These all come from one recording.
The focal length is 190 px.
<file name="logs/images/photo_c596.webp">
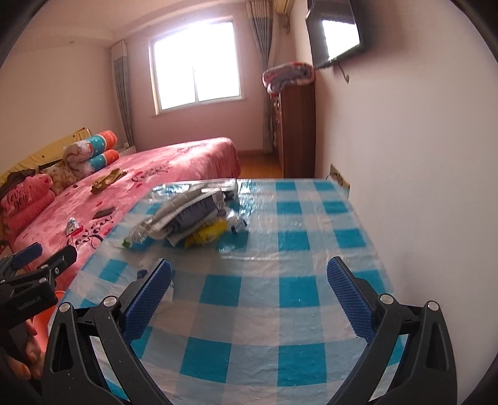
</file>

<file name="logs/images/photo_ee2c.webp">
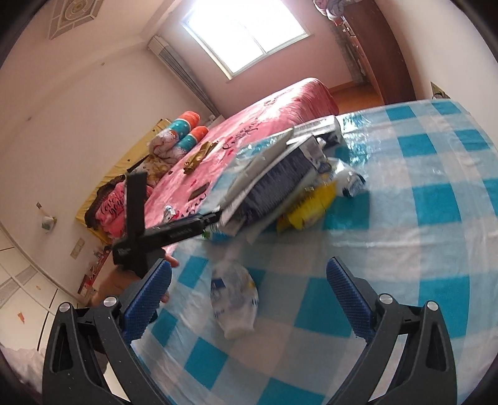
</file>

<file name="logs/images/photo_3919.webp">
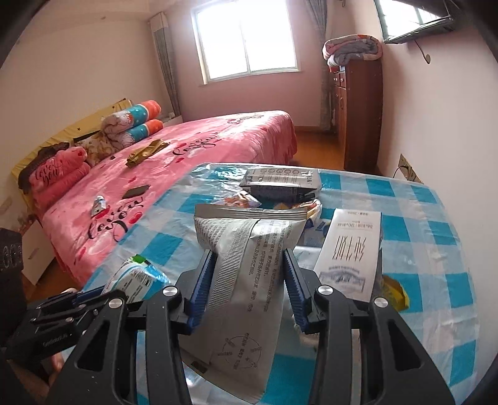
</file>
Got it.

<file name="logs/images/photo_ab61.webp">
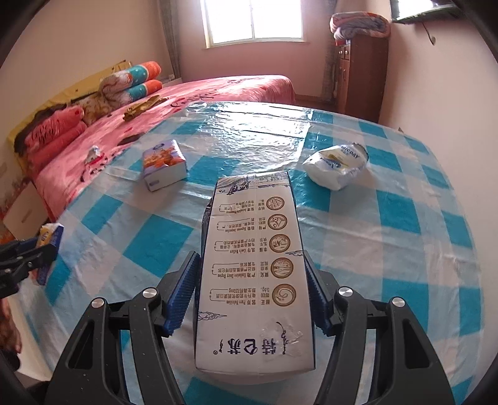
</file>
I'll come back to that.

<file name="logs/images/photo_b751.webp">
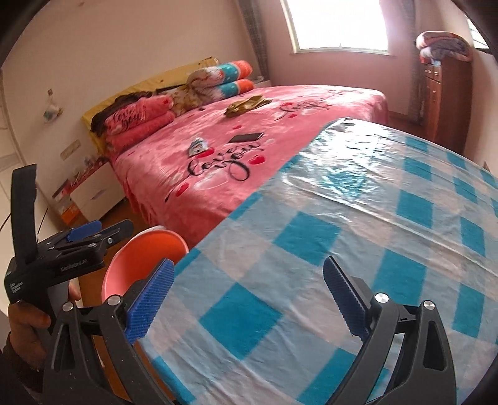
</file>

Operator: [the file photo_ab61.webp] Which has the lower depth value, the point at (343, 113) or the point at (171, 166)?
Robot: The point at (171, 166)
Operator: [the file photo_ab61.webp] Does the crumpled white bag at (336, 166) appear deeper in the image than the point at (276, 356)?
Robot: Yes
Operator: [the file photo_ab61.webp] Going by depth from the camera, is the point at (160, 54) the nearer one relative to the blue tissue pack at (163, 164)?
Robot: No
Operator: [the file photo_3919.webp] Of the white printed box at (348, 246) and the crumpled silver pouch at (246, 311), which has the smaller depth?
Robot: The crumpled silver pouch
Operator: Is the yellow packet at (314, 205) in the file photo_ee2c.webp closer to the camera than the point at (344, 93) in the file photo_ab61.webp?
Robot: Yes
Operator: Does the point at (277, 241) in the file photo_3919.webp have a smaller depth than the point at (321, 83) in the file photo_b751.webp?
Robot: Yes
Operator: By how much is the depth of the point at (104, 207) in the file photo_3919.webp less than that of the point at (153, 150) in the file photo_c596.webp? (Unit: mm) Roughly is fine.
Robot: 1205 millimeters
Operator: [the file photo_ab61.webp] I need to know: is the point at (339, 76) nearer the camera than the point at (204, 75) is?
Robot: Yes
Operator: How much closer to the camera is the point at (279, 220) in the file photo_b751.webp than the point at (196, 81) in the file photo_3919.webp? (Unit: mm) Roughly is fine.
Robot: 2194 millimeters
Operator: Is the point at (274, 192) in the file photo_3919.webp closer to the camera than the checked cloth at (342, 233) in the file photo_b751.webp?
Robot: No
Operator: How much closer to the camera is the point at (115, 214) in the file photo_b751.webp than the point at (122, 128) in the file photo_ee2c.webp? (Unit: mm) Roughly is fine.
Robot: 556 millimeters
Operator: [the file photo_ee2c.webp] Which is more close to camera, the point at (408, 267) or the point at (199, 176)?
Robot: The point at (408, 267)
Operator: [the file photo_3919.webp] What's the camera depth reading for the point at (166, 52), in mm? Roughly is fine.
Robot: 2037 millimeters
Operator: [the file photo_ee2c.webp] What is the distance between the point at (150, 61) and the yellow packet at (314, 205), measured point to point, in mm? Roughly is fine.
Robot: 3700 millimeters
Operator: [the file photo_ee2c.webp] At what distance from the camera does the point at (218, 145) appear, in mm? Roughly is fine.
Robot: 1271 millimeters
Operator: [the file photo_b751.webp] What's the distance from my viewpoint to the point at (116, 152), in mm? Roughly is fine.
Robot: 1307 millimeters
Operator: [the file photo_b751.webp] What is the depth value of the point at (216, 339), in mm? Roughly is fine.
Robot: 136 millimeters
